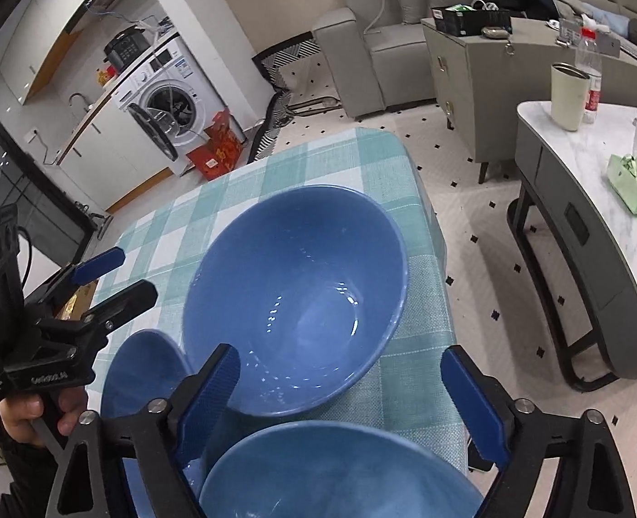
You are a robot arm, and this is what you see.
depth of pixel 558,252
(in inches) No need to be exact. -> 22 in
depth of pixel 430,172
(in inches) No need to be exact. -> 35 in
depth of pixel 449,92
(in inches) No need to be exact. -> 28 in
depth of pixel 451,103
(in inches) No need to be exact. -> 29 in
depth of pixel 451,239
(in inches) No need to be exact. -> 29 in
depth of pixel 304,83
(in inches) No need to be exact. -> 69 in
